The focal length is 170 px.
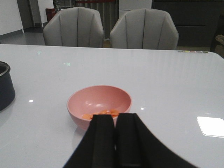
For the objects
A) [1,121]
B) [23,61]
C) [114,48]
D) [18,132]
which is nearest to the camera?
[18,132]

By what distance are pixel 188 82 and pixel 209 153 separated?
282 millimetres

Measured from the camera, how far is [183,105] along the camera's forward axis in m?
0.44

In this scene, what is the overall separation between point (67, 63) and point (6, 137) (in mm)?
418

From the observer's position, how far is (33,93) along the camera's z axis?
0.50 metres

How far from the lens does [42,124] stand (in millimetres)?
385

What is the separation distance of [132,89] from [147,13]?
3.043 feet

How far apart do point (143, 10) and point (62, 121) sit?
3.697ft

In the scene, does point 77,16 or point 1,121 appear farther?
point 77,16

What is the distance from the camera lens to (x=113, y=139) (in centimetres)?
9.2

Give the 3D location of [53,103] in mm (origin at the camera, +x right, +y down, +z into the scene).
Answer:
(-158, 62, 455)

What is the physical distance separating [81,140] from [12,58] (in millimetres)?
841

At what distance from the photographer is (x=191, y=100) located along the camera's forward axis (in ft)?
1.51

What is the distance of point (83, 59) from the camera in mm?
760

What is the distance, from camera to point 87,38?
134.2cm

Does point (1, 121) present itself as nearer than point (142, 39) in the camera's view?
Yes

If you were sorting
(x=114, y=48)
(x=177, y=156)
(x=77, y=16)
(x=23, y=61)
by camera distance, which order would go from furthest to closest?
(x=77, y=16)
(x=114, y=48)
(x=23, y=61)
(x=177, y=156)

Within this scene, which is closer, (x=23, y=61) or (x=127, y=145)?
(x=127, y=145)

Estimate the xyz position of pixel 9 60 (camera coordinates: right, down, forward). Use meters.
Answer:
(-0.453, -0.086, 0.759)

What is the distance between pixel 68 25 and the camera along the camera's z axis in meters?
1.35

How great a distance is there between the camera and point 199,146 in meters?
0.33

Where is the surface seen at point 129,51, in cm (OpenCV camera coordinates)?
(8.0, -14.6, 86.1)

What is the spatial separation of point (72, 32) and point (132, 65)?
0.85 metres
